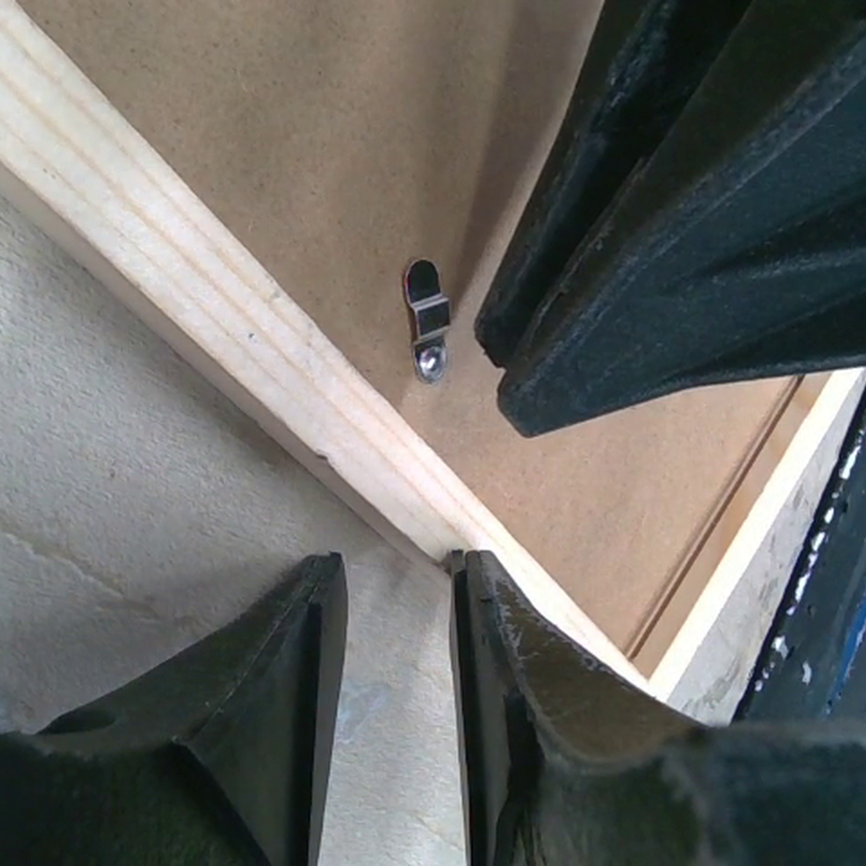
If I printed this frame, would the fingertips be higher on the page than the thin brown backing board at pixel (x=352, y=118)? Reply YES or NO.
NO
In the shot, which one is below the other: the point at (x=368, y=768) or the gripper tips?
the point at (x=368, y=768)
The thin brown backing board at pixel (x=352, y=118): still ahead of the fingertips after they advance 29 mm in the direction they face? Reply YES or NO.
YES
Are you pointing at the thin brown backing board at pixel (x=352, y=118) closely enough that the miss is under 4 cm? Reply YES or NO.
NO
